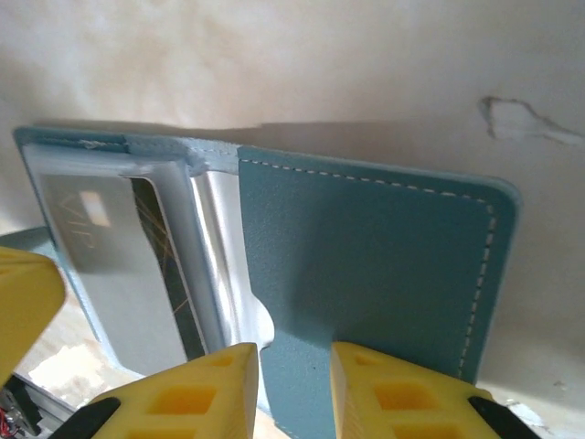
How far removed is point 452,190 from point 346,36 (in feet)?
0.116

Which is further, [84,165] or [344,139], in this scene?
[84,165]

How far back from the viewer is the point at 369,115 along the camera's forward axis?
0.240 ft

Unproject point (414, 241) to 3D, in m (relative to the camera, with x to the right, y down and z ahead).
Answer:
(0.024, 0.004, 0.070)

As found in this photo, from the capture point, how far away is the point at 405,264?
0.073m

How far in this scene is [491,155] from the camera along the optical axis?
0.218 feet

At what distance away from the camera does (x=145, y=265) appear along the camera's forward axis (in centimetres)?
10.9

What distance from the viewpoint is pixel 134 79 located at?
0.097 m

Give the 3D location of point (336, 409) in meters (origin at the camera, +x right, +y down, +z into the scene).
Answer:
(0.010, 0.043, 0.083)

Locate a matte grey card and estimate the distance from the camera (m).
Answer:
(119, 247), 0.111 m

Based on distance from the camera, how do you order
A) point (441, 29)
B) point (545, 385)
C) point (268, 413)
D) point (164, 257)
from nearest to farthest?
1. point (441, 29)
2. point (545, 385)
3. point (164, 257)
4. point (268, 413)

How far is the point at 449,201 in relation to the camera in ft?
0.213

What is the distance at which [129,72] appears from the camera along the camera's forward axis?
9.7 centimetres

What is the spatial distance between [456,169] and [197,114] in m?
0.063

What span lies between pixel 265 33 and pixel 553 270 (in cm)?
7.6

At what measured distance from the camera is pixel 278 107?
0.082 meters

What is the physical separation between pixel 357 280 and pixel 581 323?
4.5 centimetres

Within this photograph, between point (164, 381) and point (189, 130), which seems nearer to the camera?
point (164, 381)
